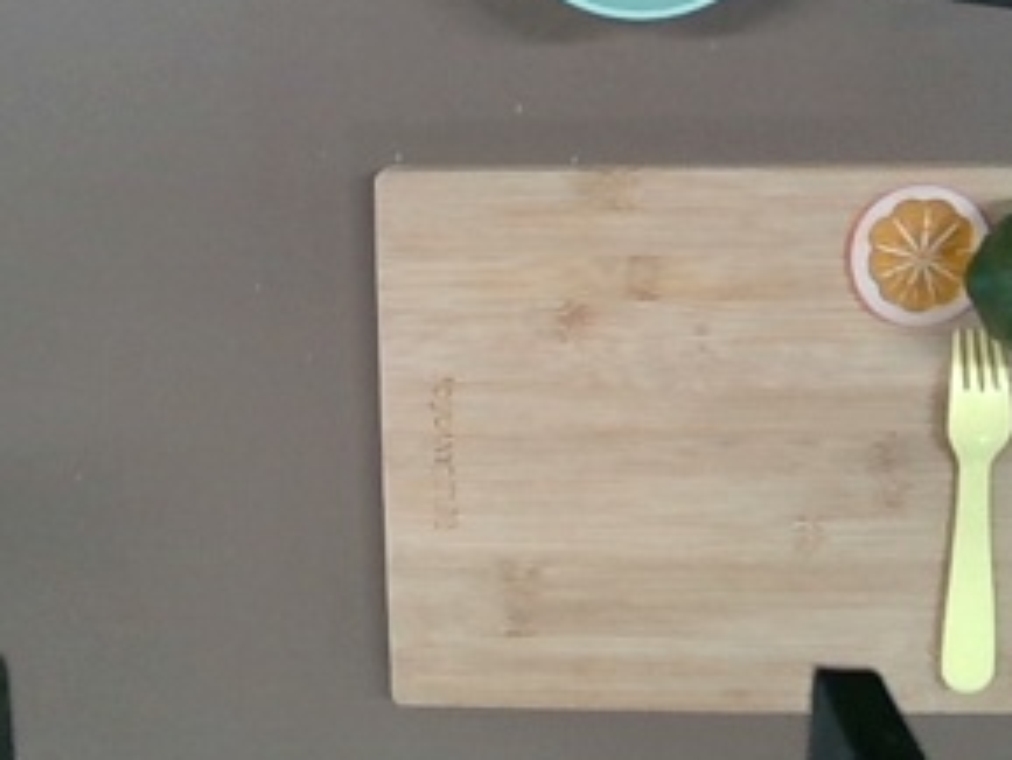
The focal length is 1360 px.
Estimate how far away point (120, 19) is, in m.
0.571
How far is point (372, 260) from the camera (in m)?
0.581
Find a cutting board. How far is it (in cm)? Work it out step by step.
Position in the image: (786, 429)
Edge pixels: (780, 169), (780, 712)
Span in the image = 712 − 169 = 543 px
Actual span ≈ 23.8 cm
Distance = focal length × actual span ÷ span in the image = 1360 × 23.8 ÷ 543 = 59.6 cm
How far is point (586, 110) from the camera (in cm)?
56.5
